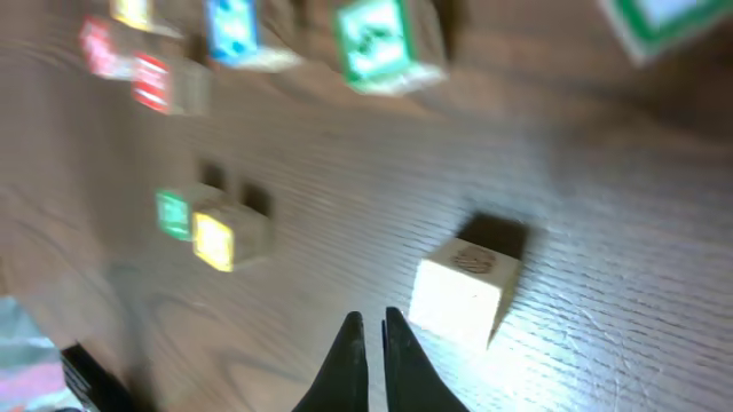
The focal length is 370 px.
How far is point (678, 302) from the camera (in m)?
0.124
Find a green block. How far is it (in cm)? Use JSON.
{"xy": [387, 29], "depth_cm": 13.2}
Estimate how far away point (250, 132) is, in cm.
23.0
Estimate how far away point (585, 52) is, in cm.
12.5
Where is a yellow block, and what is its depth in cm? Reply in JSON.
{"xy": [212, 234], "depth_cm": 22.1}
